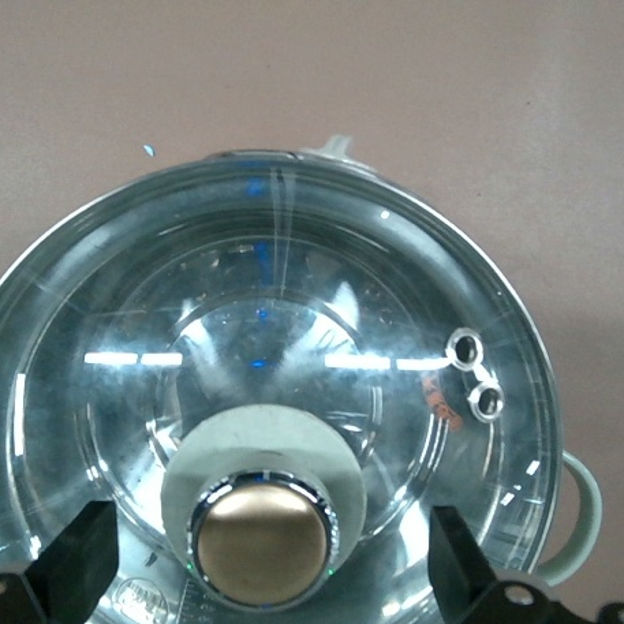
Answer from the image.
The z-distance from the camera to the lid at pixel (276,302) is 20.4cm.
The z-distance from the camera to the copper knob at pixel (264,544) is 14.5cm.
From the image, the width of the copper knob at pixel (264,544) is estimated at 3.7cm.
